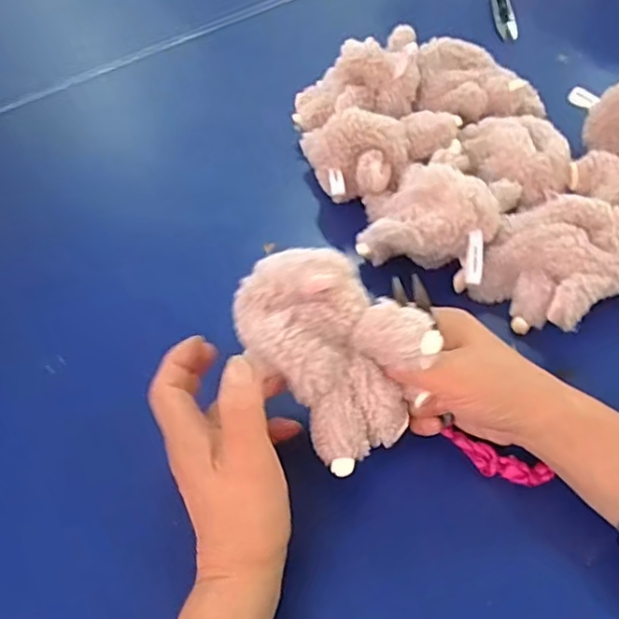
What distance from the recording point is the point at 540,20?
2.641 ft

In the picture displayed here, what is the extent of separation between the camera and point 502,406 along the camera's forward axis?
32.3 centimetres

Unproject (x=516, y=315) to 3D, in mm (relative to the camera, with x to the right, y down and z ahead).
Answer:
(163, 5, 433)

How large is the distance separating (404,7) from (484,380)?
70.1 cm

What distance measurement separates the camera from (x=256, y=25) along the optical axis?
0.879 metres

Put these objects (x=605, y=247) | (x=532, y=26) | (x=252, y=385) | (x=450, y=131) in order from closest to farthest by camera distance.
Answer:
1. (x=252, y=385)
2. (x=605, y=247)
3. (x=450, y=131)
4. (x=532, y=26)

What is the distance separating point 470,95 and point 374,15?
39.2 centimetres

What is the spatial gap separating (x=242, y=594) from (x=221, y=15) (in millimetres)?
799

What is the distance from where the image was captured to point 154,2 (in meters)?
0.887

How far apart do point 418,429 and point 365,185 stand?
0.222 meters

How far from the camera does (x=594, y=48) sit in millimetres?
770

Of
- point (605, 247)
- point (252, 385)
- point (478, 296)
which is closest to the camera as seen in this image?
point (252, 385)

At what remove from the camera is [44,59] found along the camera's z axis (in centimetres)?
82.0

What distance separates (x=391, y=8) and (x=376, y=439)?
0.717m

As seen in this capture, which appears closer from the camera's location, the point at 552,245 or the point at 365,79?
the point at 552,245

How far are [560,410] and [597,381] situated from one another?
0.424ft

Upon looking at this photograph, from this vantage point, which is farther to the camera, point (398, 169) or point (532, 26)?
point (532, 26)

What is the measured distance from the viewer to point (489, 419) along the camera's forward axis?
1.067 feet

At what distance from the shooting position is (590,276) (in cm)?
39.9

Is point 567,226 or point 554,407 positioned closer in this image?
point 554,407

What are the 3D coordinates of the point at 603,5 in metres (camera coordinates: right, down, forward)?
(0.382, -0.383, 0.761)

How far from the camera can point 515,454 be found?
1.159 feet

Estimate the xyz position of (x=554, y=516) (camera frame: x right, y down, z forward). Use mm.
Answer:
(160, 135, 336)
